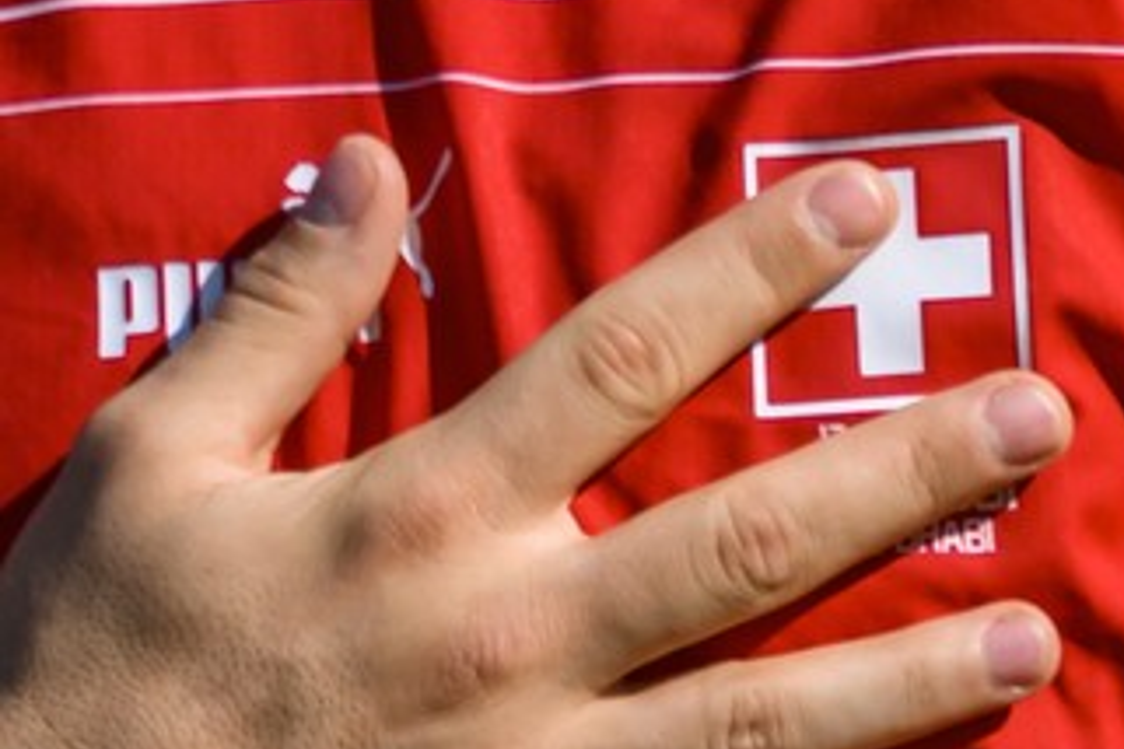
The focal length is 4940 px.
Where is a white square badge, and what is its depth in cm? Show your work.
Location: (908, 278)
Edges: (814, 414), (1010, 127)
Size in pixels = sqrt((1010 - 814)^2 + (414 - 127)^2) = 348 px
Physical size ≈ 5.5 cm
Distance = focal length * physical size / size in pixels = 4940 * 5.5 / 348 = 78.1 cm
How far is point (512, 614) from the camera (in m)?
0.76
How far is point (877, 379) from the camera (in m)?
0.79
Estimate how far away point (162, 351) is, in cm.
78.7
